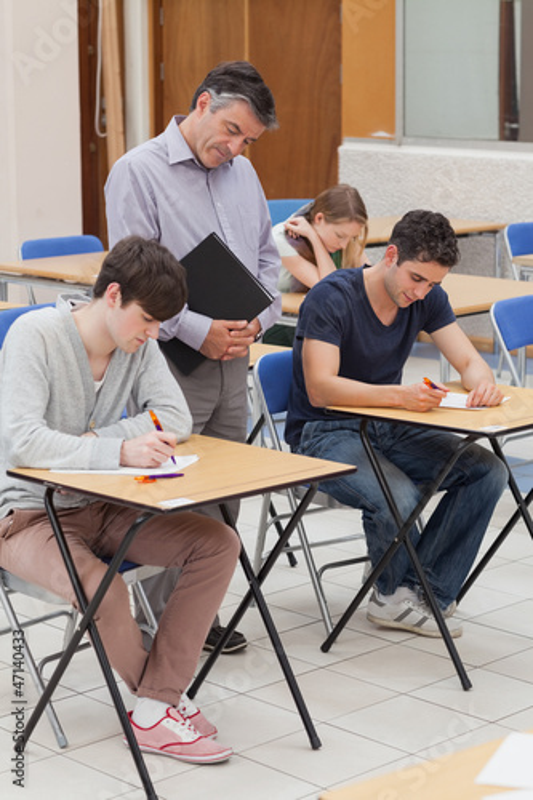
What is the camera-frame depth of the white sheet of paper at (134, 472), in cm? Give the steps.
Edge pixels: (51, 473), (198, 457)
Real size across the line of sight ≈ 31.1 cm
Apparent size = √((198 − 51)² + (473 − 457)²) = 148 px
Focal length ≈ 1890 px
Depth = focal length × real size ÷ apparent size = 1890 × 31.1 ÷ 148 = 397.2 cm
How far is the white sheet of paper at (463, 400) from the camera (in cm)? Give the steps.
Edge pixels: (446, 395), (507, 400)
Real size across the line of sight ≈ 16.4 cm
Apparent size = √((507 − 446)² + (400 − 395)²) = 61 px
Depth = focal length × real size ÷ apparent size = 1890 × 16.4 ÷ 61 = 508.1 cm
